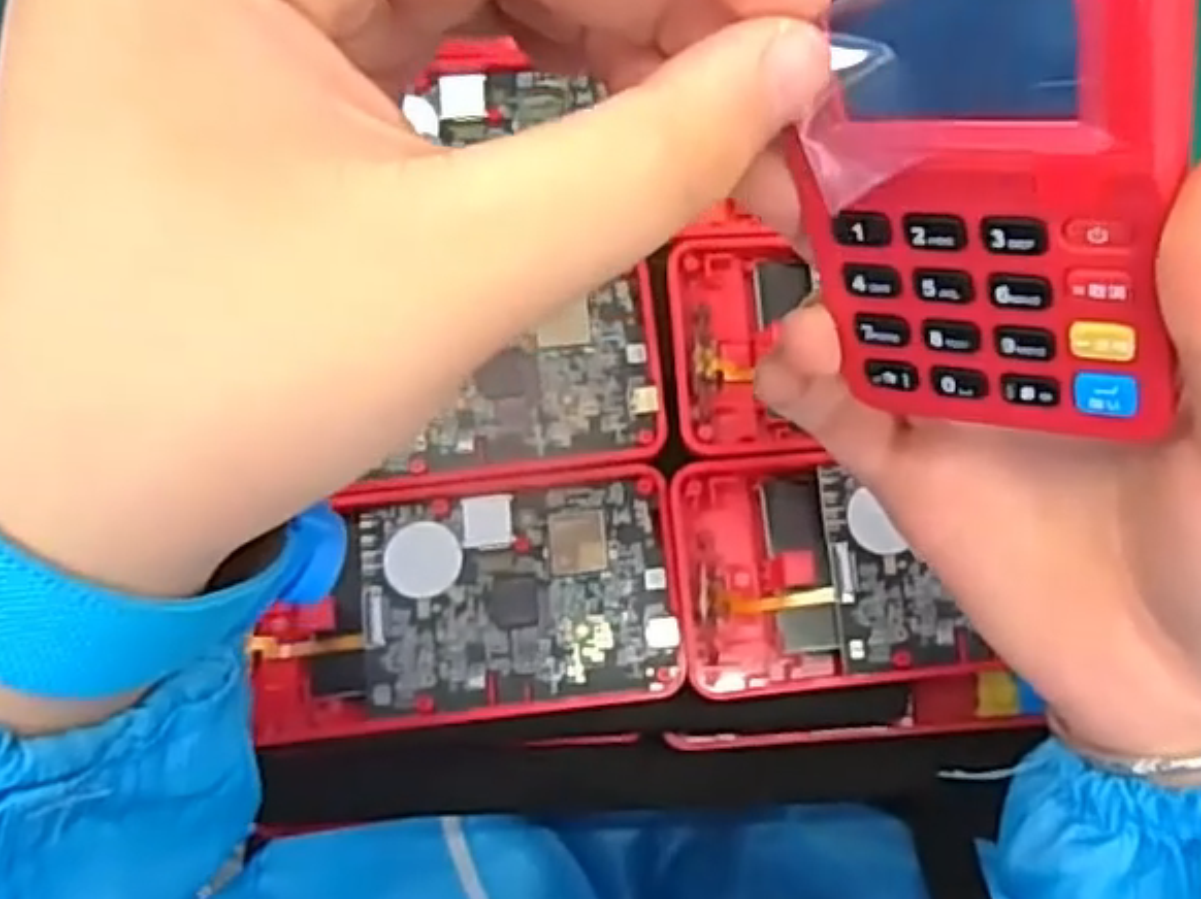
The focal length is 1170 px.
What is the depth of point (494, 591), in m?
0.29
